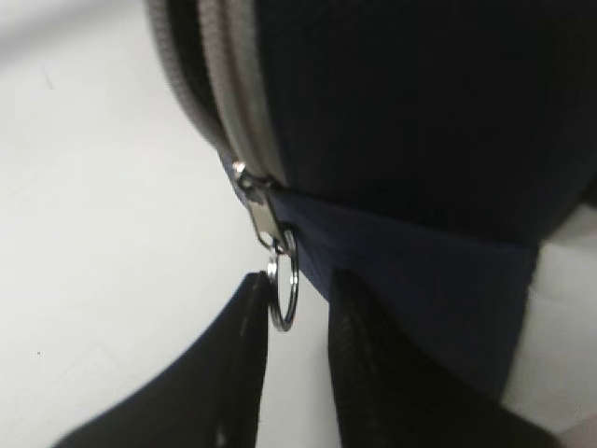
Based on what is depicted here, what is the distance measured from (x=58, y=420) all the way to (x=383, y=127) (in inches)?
6.75

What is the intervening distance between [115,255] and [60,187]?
0.066 meters

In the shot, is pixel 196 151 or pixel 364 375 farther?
pixel 196 151

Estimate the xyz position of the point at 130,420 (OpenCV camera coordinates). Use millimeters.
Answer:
(-22, 28, 61)

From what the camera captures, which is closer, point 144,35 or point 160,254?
point 160,254

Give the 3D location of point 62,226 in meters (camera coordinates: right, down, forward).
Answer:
(-0.120, 0.010, 0.233)

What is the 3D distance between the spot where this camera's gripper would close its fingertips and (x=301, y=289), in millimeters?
66

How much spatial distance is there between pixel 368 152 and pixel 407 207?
1.6 centimetres

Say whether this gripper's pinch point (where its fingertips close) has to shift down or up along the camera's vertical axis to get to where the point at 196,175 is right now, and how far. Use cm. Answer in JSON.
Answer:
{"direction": "up", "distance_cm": 4.2}

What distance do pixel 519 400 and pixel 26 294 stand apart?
0.207m

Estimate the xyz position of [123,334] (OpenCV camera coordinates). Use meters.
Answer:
(-0.073, 0.053, 0.190)

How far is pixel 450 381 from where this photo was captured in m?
0.072

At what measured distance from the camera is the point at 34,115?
297 millimetres

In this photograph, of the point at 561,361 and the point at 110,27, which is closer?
the point at 561,361

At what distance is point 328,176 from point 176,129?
20.3cm

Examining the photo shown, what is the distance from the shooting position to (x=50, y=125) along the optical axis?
0.288 m

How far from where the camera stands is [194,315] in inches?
7.47

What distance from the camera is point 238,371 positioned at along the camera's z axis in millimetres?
75

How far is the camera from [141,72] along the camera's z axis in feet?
1.010

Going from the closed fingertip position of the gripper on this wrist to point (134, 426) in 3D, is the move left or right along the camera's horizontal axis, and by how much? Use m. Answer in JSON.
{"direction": "left", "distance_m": 0.020}

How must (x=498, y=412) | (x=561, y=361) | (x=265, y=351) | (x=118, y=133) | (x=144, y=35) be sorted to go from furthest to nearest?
(x=144, y=35) > (x=118, y=133) > (x=561, y=361) > (x=265, y=351) > (x=498, y=412)

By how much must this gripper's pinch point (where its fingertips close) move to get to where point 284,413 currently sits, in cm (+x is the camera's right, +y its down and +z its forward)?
(-0.5, 4.6, 3.9)

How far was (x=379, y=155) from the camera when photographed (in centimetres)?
7.4

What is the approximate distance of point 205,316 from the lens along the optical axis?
18.8 centimetres

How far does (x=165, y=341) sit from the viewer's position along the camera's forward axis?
18.5 centimetres

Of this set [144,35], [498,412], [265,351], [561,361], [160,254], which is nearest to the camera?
[498,412]
